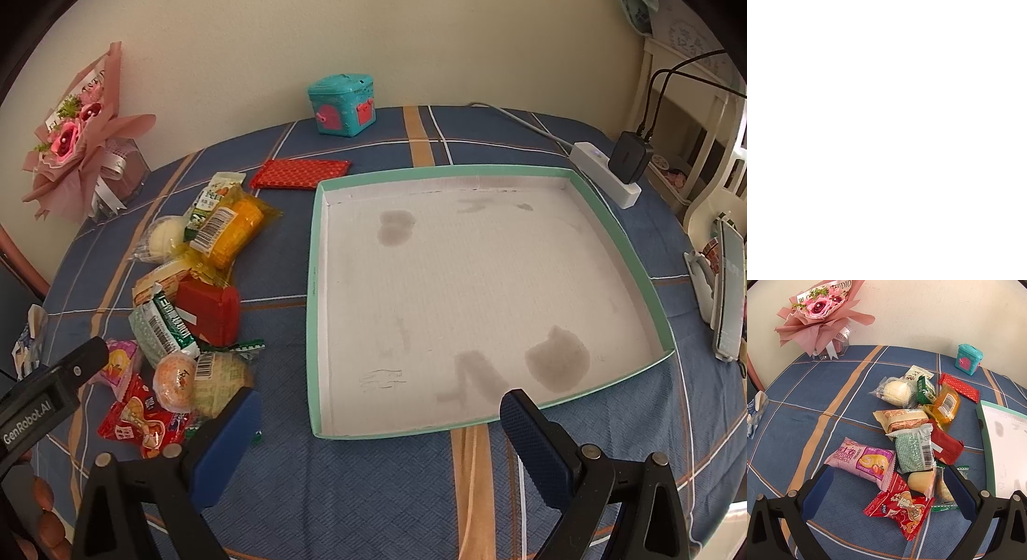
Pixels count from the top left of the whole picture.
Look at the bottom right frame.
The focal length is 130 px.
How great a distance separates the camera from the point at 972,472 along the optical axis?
18.7cm

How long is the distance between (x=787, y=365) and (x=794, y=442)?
486mm

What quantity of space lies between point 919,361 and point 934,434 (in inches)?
11.68

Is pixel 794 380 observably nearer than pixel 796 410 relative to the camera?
No

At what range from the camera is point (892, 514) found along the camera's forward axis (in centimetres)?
13.1

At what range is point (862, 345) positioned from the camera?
0.50m

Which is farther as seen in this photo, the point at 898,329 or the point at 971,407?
the point at 898,329

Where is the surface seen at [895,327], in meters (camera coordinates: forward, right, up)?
(0.412, 0.030, 0.350)

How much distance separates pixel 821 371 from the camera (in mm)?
386

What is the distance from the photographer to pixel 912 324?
0.39 meters

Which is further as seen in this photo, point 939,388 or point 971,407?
point 939,388

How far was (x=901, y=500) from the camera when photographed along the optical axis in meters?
0.13

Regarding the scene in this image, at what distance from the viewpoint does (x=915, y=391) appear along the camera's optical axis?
0.27 metres

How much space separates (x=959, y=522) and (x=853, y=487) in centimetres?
18.2

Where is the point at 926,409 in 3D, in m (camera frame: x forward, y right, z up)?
(0.226, 0.069, 0.020)

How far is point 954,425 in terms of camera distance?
0.813ft

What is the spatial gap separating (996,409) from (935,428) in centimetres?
21.7
